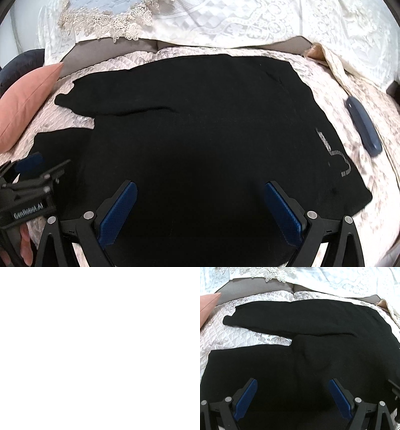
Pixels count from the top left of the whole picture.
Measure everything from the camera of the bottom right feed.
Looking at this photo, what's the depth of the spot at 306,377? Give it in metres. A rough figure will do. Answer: I'd estimate 0.15 m.
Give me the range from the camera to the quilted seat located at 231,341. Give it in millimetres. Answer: About 200 mm.
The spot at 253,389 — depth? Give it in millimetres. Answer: Looks like 96 mm.
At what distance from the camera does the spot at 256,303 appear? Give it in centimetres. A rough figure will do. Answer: It's 29 cm away.
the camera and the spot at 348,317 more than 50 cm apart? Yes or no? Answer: no
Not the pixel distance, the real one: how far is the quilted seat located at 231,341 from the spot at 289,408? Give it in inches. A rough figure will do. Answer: I'd say 8 in.
